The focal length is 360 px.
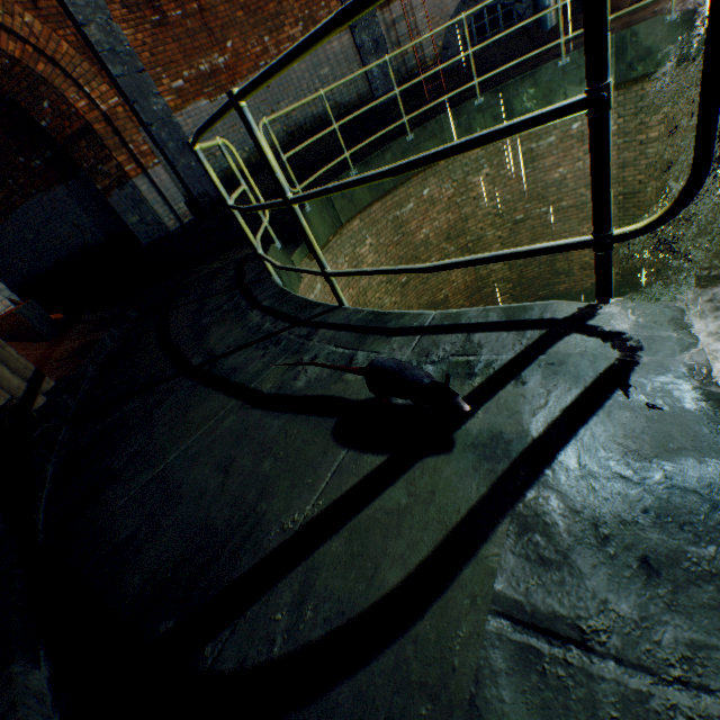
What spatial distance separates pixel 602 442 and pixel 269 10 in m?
10.9

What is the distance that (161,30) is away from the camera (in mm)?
7090

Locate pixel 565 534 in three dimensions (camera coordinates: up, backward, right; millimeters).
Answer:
(-440, -905, 516)

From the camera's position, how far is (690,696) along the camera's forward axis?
66 cm

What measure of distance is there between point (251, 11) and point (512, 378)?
1049cm

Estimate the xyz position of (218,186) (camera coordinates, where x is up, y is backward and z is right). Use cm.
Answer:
(145, -300, -118)

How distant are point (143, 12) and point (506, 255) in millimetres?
9443

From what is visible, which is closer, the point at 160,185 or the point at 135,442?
the point at 135,442

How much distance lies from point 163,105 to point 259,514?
28.8 feet

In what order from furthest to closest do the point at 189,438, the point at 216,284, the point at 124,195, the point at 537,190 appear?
1. the point at 537,190
2. the point at 124,195
3. the point at 216,284
4. the point at 189,438

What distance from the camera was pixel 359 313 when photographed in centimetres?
219

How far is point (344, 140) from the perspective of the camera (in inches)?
354

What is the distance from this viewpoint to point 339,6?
8352mm

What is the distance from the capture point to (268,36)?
8.15 meters

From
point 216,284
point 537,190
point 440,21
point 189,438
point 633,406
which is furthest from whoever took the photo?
point 440,21

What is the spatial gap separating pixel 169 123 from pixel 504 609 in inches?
366

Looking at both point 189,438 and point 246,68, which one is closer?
point 189,438

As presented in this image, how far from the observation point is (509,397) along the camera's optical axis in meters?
1.26

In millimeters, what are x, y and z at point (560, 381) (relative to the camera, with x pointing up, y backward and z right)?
(-75, -1237, 690)

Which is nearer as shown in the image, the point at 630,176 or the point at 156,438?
the point at 156,438

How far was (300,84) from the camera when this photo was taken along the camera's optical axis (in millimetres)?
8773

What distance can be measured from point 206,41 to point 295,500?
33.0 feet

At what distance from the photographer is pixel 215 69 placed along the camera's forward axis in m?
7.81
